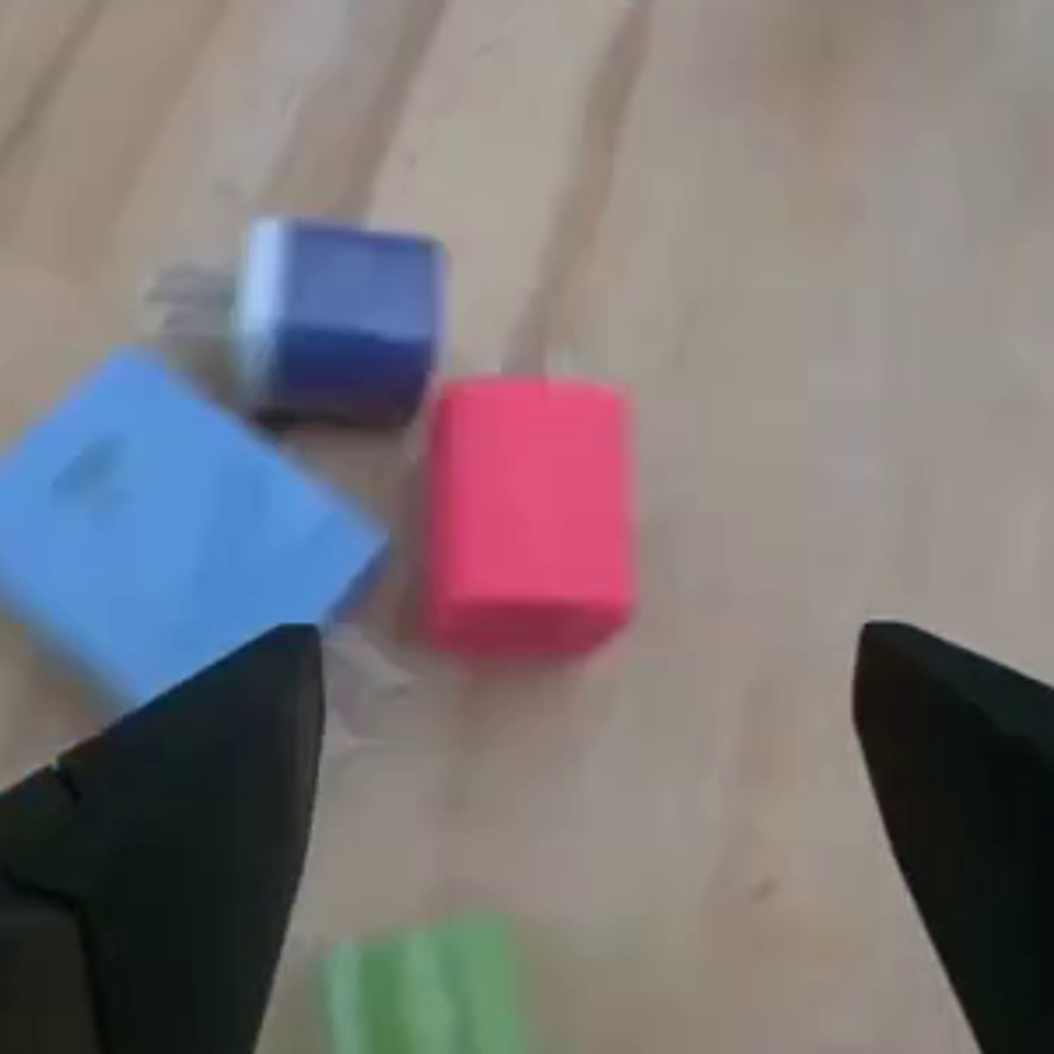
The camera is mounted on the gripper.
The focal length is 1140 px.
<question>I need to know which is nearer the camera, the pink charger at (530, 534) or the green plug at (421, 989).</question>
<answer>That's the green plug.</answer>
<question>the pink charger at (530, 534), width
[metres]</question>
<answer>Maybe 0.032 metres.</answer>
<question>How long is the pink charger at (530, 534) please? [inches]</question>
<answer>Somewhere around 1.8 inches.</answer>
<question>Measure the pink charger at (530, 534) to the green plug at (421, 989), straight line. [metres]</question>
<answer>Looks like 0.067 metres.</answer>
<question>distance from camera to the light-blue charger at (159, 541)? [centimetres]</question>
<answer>Close to 17.1 centimetres.</answer>
